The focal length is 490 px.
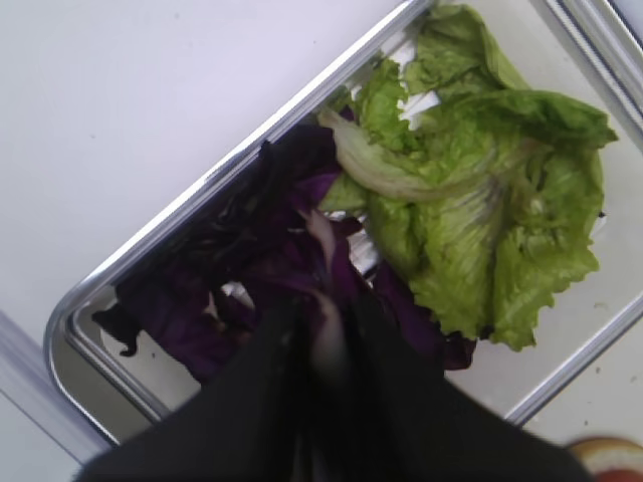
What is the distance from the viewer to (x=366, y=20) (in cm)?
20.1

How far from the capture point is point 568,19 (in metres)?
0.206

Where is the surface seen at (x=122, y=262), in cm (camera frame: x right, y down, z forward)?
(-6.6, 1.5, 16.3)

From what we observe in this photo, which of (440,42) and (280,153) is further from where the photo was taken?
(440,42)

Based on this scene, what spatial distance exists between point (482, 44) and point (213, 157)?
114 millimetres

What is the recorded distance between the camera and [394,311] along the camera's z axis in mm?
201

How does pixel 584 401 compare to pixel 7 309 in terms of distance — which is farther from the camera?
pixel 584 401

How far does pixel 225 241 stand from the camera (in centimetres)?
18.0

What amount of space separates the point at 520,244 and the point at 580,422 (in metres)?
0.097

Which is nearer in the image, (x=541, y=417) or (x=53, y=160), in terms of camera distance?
(x=53, y=160)

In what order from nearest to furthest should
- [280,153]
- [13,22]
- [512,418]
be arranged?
1. [280,153]
2. [13,22]
3. [512,418]

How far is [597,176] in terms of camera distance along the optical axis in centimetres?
18.6

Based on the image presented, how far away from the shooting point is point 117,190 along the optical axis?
0.644 feet

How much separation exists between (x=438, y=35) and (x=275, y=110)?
2.79 inches

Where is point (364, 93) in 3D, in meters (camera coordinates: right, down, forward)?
(0.016, -0.049, 0.193)

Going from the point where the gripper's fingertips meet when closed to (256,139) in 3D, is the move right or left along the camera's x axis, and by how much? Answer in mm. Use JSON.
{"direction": "left", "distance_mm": 24}

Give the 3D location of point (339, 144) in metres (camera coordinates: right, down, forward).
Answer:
(0.006, -0.028, 0.183)

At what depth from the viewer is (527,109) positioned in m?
0.179

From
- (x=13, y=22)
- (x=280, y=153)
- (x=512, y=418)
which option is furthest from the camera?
(x=512, y=418)

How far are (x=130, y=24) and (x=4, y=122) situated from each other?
2.38 inches

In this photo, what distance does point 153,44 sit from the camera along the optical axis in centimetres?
19.3

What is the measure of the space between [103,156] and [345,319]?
0.435 ft

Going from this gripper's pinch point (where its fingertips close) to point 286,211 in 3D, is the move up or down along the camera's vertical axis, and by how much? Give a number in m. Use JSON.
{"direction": "up", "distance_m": 0.030}

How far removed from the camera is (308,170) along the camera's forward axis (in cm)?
18.1

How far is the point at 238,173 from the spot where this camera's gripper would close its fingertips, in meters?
0.075

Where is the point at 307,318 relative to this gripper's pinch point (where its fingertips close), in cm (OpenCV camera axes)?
(-0.4, -0.5, -0.9)

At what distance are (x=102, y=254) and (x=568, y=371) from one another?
0.209 m
